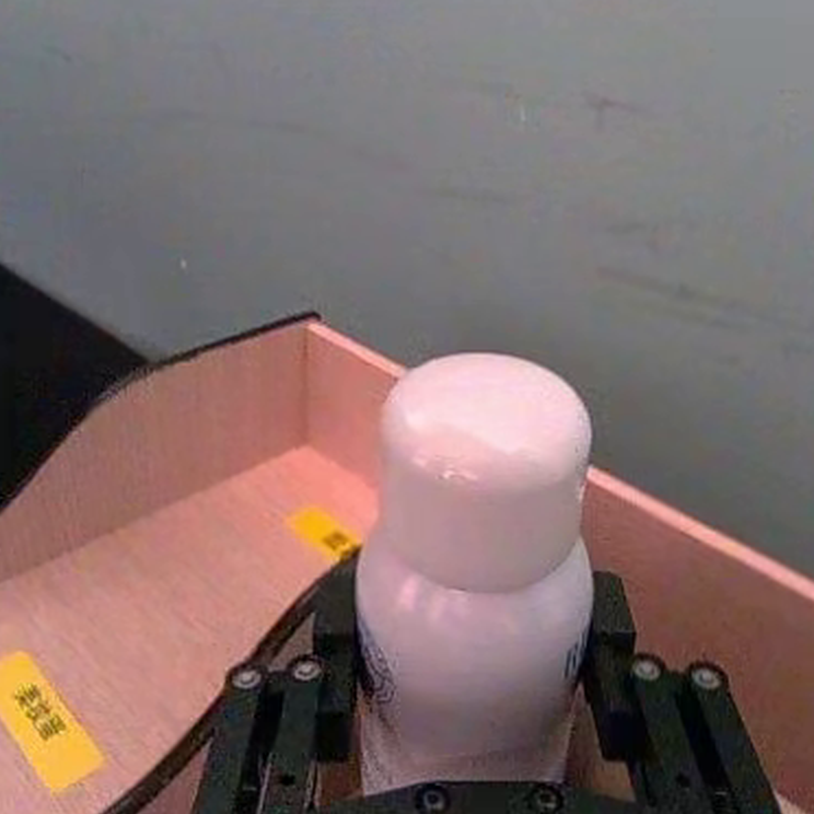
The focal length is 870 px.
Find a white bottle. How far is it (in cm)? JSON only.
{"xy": [471, 567], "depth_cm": 12.8}
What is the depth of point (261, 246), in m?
0.463
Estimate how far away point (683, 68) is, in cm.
27.8
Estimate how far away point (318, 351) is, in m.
0.323
